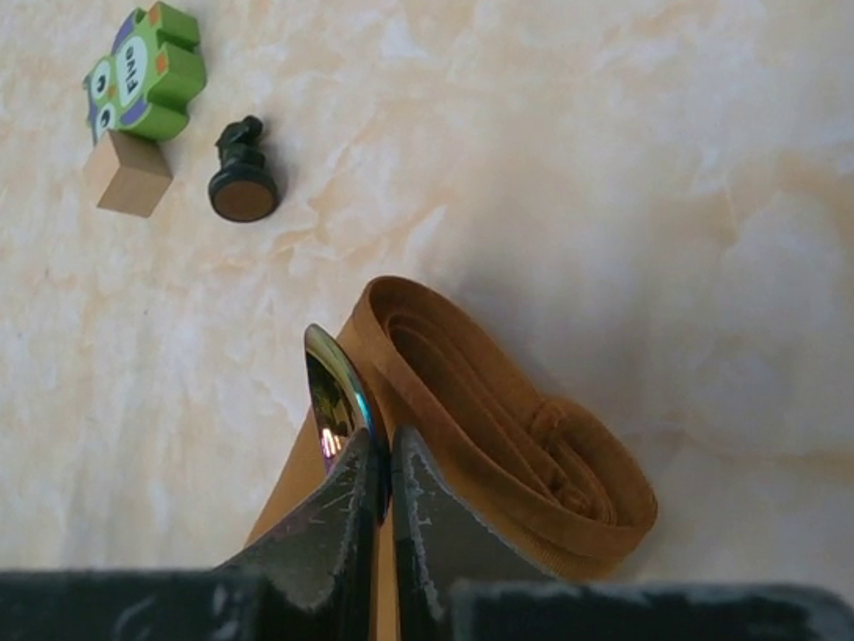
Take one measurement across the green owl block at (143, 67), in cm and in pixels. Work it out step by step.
True span: about 5.4 cm
Opposite edges: (142, 12), (145, 137)
Apparent span = sqrt((145 - 142)^2 + (137 - 12)^2) = 125 px
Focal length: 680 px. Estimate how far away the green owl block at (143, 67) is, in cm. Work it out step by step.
Depth = focal length * true span / apparent span = 680 * 5.4 / 125 = 29.4 cm
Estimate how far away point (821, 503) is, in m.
0.137
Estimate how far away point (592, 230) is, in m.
0.173
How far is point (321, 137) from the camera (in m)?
0.241
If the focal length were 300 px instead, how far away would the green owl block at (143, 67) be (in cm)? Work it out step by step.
Depth = focal length * true span / apparent span = 300 * 5.4 / 125 = 13.0 cm
